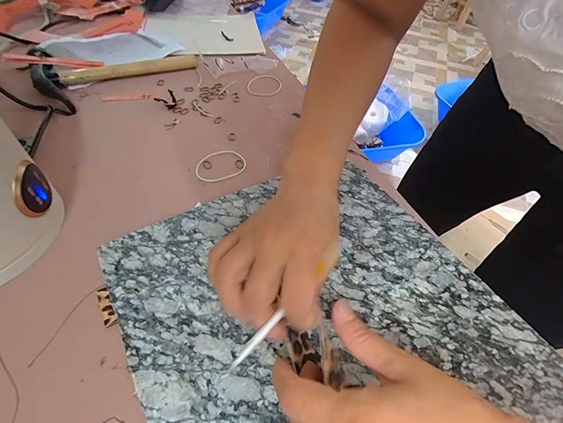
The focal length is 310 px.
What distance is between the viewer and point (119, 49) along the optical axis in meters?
0.558

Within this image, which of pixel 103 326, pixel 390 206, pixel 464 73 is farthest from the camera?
pixel 464 73

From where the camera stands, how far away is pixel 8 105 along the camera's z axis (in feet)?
1.335

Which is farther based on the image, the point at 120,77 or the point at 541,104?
the point at 120,77

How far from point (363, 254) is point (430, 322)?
8.2 centimetres

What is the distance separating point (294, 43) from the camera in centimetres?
212.4

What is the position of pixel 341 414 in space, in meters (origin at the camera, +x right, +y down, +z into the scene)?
(0.030, 0.101, 0.153)

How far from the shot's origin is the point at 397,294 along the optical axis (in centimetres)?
28.0

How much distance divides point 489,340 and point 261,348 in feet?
0.635

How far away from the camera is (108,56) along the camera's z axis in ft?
1.726

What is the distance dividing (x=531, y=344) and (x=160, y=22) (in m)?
0.783

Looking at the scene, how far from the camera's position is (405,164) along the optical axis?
1413 millimetres

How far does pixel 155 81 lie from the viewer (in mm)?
494

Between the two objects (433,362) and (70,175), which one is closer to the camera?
(433,362)

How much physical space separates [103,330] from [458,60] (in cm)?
259.6

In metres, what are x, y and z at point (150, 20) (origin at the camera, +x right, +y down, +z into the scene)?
(-0.271, -0.396, 0.633)

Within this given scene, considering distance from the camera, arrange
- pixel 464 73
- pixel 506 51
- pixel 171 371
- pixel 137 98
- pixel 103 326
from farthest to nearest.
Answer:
pixel 464 73 → pixel 137 98 → pixel 103 326 → pixel 171 371 → pixel 506 51

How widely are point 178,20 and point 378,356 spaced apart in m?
0.732

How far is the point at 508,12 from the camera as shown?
0.189m

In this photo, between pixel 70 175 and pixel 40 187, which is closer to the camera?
pixel 40 187

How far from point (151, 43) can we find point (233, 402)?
60.2 centimetres

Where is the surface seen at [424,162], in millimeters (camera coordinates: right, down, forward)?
(262, -89, 559)

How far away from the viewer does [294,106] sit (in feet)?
1.548
